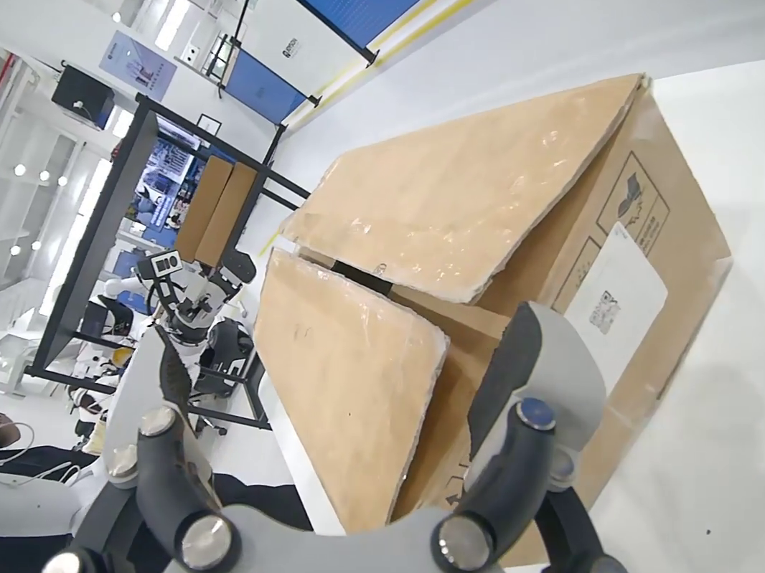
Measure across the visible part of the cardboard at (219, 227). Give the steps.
Physical size ~ 28.3 cm
Edges: (204, 262), (247, 165)
Apparent size = sqrt((247 - 204)**2 + (262 - 165)**2) = 106 px
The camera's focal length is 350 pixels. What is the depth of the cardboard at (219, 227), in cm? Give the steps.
Depth = focal length * physical size / apparent size = 350 * 28.3 / 106 = 93.4 cm
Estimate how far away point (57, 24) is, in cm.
282.7
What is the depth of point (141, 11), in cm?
412.3
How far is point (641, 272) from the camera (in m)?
0.161
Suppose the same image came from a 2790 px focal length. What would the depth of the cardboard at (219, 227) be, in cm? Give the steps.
Depth = focal length * physical size / apparent size = 2790 * 28.3 / 106 = 744.9 cm
